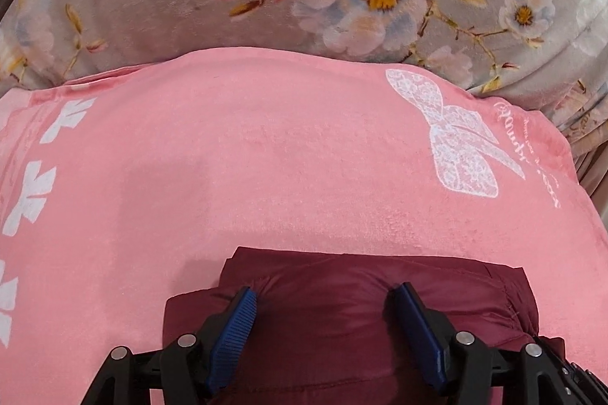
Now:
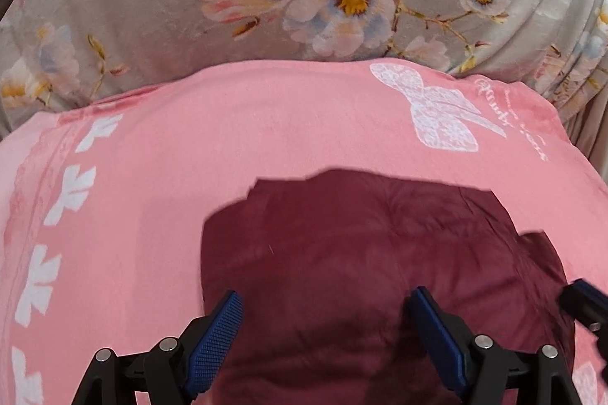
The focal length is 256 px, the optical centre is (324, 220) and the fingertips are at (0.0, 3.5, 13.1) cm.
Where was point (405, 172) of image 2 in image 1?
[418, 225]
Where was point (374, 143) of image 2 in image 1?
[387, 179]
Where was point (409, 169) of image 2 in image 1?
[424, 221]
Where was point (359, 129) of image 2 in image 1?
[370, 157]
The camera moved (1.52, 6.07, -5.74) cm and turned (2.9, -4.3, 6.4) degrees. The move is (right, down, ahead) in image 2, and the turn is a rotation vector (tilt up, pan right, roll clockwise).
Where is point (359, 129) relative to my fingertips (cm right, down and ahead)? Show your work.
Match in image 1: (370, 157)
Lens distortion: too large to triangulate
Depth by eye ~ 31.6 cm
Right of the camera ~ 4.5 cm
Down from the camera ~ -11.8 cm
Offset = (right, down, depth) - fingertips = (4.5, -11.8, 31.6) - (0.0, 3.5, 13.1) = (4.5, -15.3, 18.5) cm
Between the fingers? no
